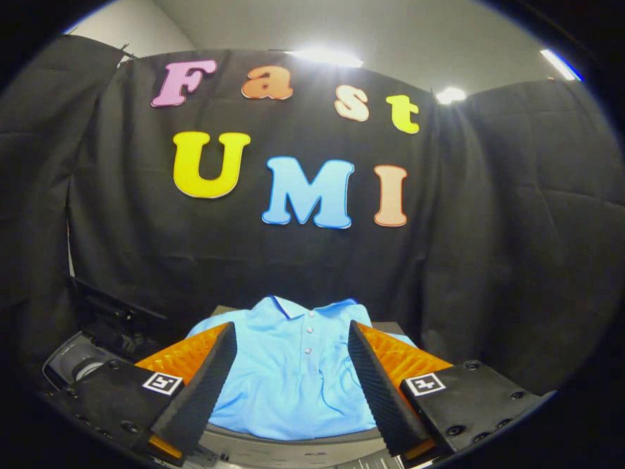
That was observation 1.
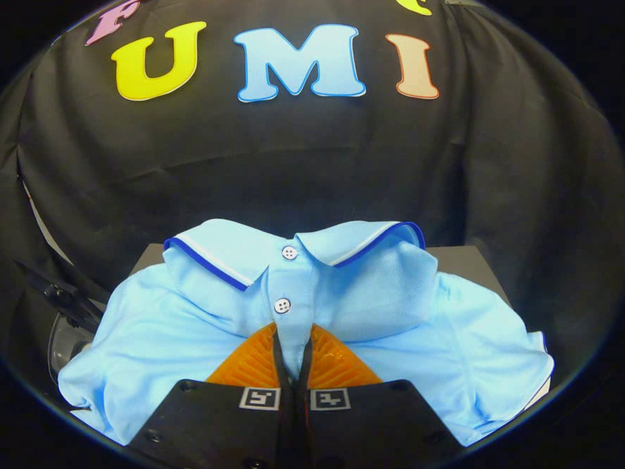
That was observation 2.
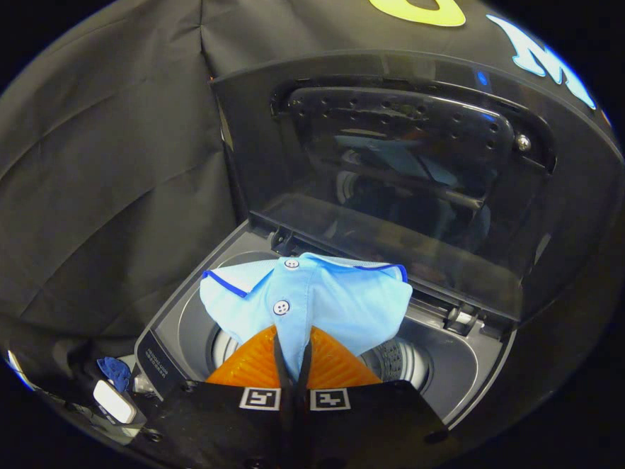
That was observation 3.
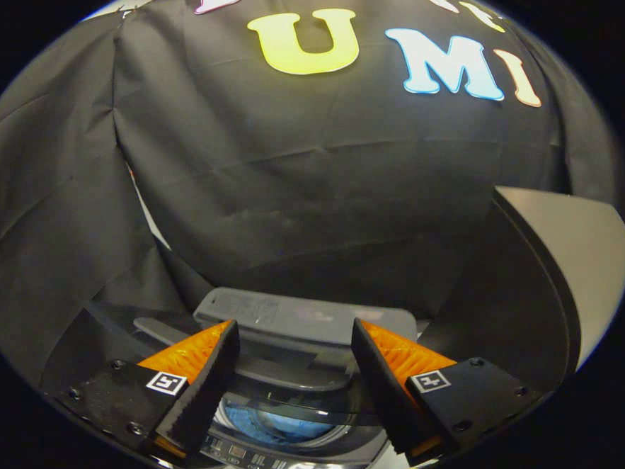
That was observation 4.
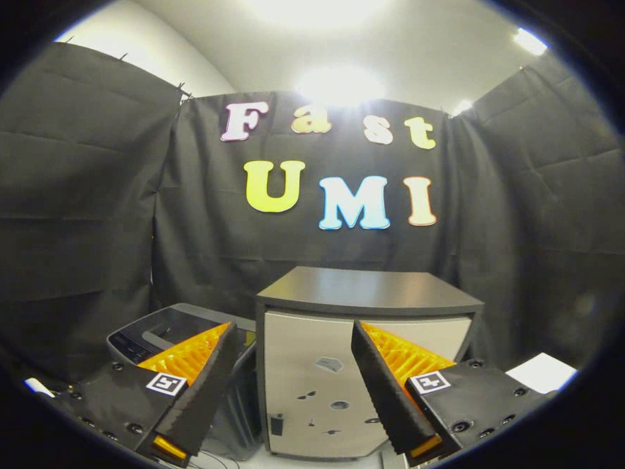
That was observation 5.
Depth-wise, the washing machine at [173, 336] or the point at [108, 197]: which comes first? washing machine at [173, 336]
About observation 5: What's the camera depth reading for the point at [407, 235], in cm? 99
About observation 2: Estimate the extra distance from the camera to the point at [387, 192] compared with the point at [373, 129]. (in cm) 13
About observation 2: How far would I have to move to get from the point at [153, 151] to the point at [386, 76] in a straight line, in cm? 74
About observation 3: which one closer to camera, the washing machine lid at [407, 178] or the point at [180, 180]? washing machine lid at [407, 178]
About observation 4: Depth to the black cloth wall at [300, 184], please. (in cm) 50
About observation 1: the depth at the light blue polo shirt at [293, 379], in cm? 24
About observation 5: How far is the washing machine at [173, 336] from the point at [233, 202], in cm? 72
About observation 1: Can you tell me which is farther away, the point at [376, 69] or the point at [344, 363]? point at [376, 69]
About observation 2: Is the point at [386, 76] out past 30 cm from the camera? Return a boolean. true
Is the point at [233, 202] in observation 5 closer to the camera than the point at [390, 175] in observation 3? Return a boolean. false
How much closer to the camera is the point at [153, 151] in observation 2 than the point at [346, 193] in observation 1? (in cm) 39
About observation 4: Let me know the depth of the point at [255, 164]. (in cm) 47
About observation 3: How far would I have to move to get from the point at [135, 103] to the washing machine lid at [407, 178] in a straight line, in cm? 64
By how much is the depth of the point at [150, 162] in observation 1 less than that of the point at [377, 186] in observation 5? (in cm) 30
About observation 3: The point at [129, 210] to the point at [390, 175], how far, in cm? 63
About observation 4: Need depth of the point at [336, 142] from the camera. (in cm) 44
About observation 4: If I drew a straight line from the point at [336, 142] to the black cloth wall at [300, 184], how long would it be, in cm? 13
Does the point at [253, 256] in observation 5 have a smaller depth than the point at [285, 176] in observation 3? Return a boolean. false
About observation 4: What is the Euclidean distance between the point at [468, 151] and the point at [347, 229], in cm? 37
